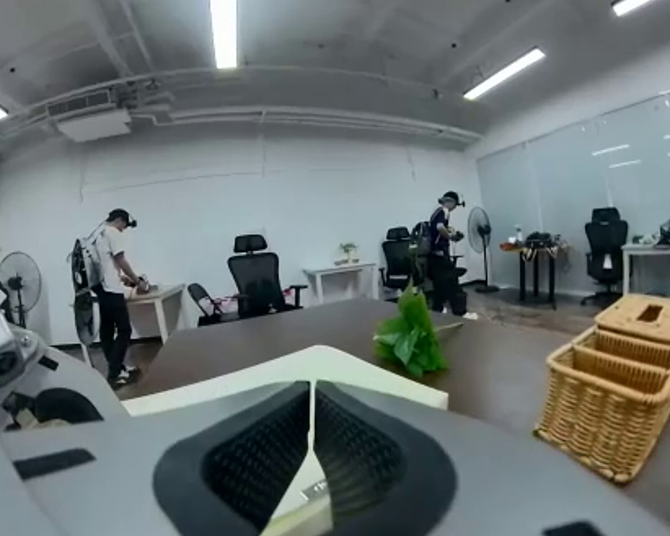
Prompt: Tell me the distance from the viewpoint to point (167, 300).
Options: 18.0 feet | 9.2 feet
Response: 9.2 feet

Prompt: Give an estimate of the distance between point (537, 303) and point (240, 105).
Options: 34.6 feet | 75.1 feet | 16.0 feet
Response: 16.0 feet

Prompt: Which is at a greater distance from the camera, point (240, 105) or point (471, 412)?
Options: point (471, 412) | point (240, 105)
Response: point (240, 105)

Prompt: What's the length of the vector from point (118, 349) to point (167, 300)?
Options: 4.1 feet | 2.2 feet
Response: 4.1 feet

